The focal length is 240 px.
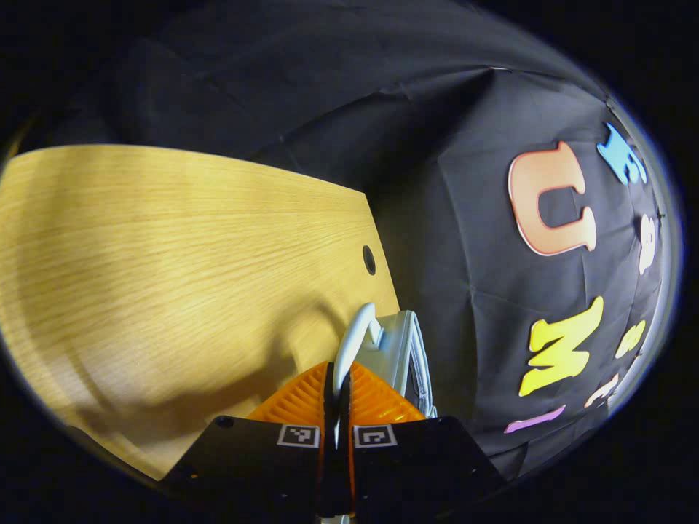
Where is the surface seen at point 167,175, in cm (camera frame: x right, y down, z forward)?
(-10.9, -6.0, 9.8)

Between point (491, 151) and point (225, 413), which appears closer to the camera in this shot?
point (225, 413)

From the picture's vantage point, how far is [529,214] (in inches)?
15.39

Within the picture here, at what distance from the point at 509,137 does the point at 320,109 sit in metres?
0.436

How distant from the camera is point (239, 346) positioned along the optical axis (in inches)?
4.79

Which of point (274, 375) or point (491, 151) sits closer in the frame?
point (274, 375)

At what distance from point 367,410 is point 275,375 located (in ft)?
0.277

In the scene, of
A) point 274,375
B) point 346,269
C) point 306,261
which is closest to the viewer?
point 274,375

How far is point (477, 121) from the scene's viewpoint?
365 millimetres

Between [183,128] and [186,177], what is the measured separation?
482 millimetres

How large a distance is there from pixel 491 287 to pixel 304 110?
616 mm

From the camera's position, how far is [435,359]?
53.0cm

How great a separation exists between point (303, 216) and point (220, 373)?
185 mm

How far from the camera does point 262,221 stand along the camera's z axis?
0.570 feet

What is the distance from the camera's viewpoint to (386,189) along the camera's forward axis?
0.479 m

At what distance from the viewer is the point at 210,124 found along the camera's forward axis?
371 millimetres

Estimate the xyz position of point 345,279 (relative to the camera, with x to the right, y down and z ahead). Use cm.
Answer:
(-0.5, 2.6, 29.2)

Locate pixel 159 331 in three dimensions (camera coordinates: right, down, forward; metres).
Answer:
(-0.092, 0.038, 0.079)

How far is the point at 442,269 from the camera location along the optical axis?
0.478 metres

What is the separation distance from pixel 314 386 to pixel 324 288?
5.49 inches

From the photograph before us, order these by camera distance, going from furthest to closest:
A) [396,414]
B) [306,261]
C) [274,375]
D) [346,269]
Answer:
[346,269], [306,261], [274,375], [396,414]

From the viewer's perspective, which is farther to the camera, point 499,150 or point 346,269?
point 499,150

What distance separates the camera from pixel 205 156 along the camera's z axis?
12.6 centimetres
